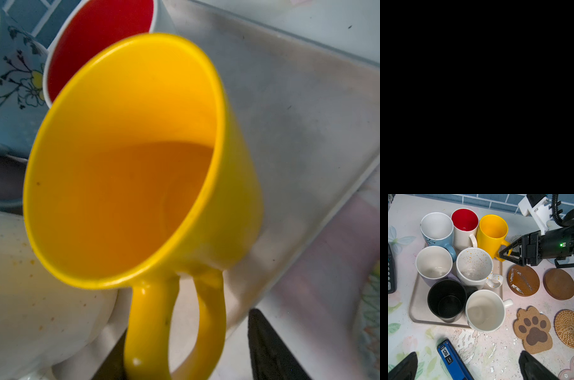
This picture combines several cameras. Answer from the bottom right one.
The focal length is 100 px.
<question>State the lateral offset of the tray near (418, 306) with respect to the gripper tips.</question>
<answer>Left 14.2 centimetres</answer>
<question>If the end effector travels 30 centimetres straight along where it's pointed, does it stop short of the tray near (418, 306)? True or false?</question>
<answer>False</answer>
